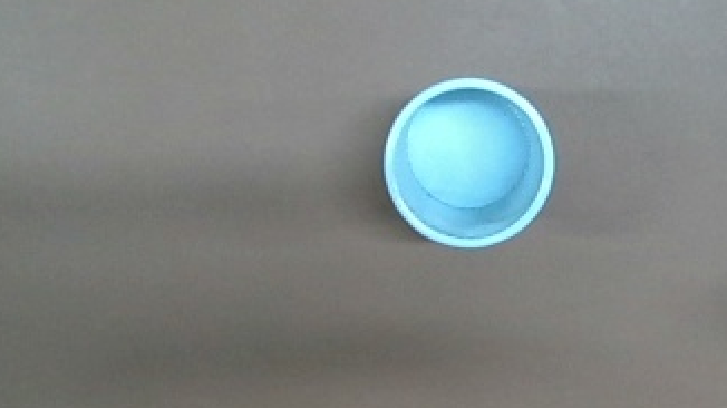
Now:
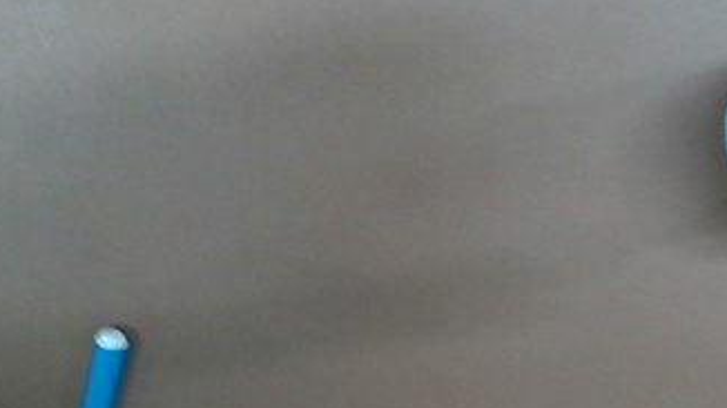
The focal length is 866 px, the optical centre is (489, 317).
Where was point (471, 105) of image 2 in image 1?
[220, 98]
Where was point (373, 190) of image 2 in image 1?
[141, 150]
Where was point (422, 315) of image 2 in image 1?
[169, 254]
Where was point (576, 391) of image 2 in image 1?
[282, 332]
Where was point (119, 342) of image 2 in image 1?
out of view
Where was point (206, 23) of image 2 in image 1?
[31, 7]
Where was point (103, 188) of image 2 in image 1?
out of view
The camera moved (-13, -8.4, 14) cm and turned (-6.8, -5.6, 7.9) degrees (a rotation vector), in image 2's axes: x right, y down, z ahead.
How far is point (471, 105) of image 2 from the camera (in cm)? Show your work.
Match in image 1: (220, 98)
Lens distortion: small
Without the rotation = (220, 98) rotated by (6.8, 5.6, -7.9) degrees = (268, 27)
Shift in x = 268 − 471 = -203 px
Pixels from centre = 268 − 489 = -221 px
Depth = (focal length × move right − pixels from centre × move ahead) ÷ shift = (866 × (-13) − (-221) × 14) ÷ (-203) = (-11258 − (-3094)) ÷ (-203) = -8164 ÷ (-203) = 40.2 cm
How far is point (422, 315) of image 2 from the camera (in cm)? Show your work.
Match in image 1: (169, 254)
Lens distortion: small
Without the rotation = (169, 254) rotated by (6.8, 5.6, -7.9) degrees = (246, 192)
Shift in x = 246 − 422 = -176 px
Pixels from centre = 246 − 489 = -243 px
Depth = (focal length × move right − pixels from centre × move ahead) ÷ shift = (866 × (-13) − (-243) × 14) ÷ (-176) = (-11258 − (-3402)) ÷ (-176) = -7856 ÷ (-176) = 44.6 cm
